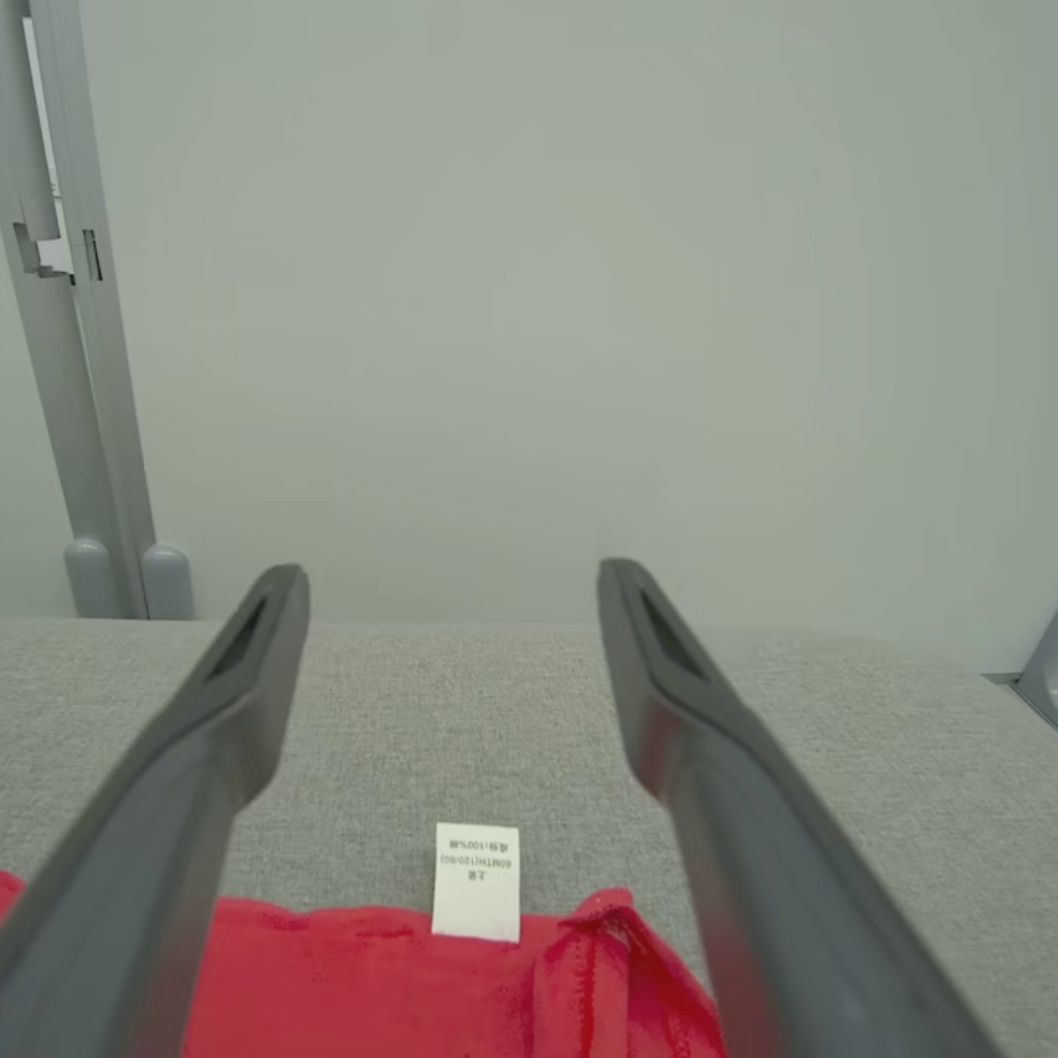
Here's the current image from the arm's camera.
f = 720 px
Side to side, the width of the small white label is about 0.025m.
